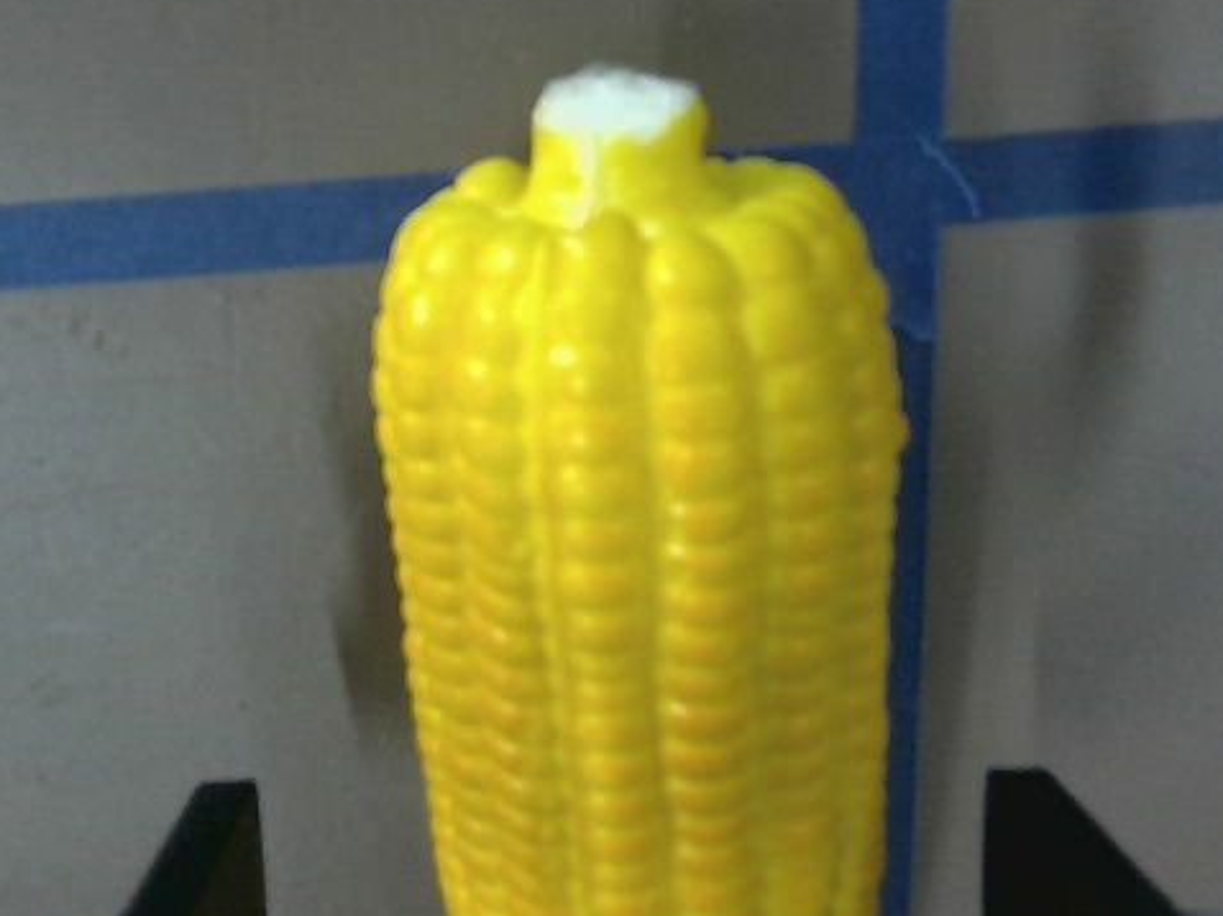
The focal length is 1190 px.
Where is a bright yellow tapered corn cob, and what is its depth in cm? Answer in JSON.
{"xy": [638, 410], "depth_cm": 9.4}
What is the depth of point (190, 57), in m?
0.131
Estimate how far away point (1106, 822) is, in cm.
16.6
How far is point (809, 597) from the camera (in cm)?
10.2
